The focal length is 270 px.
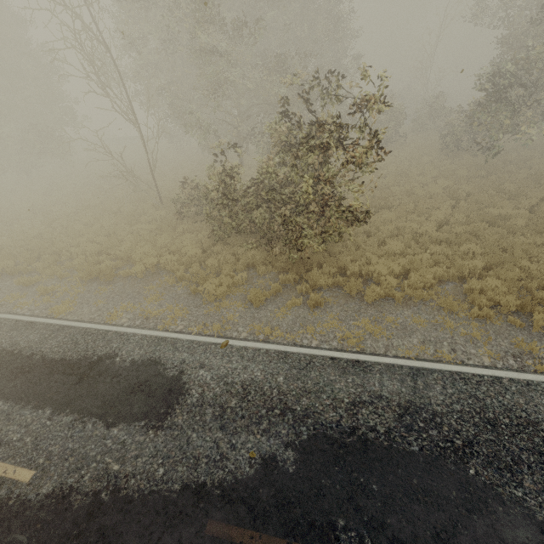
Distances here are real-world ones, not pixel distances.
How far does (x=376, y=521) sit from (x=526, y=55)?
1985cm

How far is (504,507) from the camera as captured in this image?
4105 millimetres

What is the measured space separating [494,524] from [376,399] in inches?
88.8

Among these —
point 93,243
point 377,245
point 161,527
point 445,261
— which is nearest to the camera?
point 161,527

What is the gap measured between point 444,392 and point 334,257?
6111 mm

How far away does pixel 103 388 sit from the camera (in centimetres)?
640

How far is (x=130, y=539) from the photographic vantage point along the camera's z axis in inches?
165

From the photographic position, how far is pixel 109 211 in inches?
639

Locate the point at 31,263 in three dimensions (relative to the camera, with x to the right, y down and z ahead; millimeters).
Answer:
(-10666, -357, 12039)

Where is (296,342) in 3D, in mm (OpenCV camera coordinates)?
(648, 1900, 7281)

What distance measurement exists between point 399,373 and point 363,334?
139 centimetres

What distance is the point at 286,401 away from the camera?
228 inches

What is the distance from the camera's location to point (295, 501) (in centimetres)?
438

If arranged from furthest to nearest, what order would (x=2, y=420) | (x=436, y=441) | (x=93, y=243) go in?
1. (x=93, y=243)
2. (x=2, y=420)
3. (x=436, y=441)

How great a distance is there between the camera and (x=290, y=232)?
27.0 feet

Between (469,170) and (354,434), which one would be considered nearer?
(354,434)

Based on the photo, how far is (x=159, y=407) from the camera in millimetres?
5895

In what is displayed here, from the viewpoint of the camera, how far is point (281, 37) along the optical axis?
18.2 meters

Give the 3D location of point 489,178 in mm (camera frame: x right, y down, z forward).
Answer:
(11496, -4927, 14398)

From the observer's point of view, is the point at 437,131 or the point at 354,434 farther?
the point at 437,131

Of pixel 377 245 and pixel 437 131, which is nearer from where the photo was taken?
pixel 377 245

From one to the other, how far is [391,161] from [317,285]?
15.1 meters
